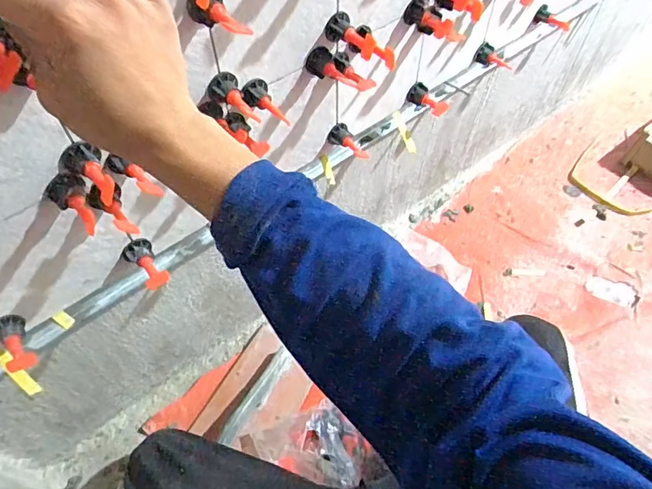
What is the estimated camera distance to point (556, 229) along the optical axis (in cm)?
105.9

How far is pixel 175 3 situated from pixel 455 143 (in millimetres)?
717

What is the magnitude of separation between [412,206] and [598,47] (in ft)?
2.025

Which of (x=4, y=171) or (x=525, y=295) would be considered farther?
(x=525, y=295)

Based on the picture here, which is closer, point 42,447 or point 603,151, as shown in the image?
point 42,447

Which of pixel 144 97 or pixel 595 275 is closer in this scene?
pixel 144 97

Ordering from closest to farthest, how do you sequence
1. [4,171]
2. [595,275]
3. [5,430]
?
[4,171]
[5,430]
[595,275]

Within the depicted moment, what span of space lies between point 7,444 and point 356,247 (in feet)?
2.159

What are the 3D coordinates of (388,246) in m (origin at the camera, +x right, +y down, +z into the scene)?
(0.038, 0.001, 0.295)

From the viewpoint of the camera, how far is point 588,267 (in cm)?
100.3

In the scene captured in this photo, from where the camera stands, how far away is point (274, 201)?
275 mm

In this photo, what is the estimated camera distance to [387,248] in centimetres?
29.3

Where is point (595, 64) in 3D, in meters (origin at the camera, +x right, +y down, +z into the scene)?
(0.694, -0.463, 1.240)

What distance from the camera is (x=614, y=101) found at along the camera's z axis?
128.9 cm

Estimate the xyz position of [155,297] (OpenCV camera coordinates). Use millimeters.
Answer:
(-238, 74, 673)

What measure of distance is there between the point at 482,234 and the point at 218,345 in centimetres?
59.8

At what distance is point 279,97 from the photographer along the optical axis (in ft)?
1.786

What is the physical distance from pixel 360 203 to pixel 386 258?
0.617 meters

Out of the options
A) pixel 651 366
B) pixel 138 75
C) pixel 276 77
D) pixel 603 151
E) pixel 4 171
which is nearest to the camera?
pixel 138 75

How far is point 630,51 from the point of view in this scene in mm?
1360

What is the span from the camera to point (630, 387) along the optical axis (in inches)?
34.02

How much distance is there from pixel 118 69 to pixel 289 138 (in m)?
0.358

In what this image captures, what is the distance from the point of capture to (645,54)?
4.473 feet
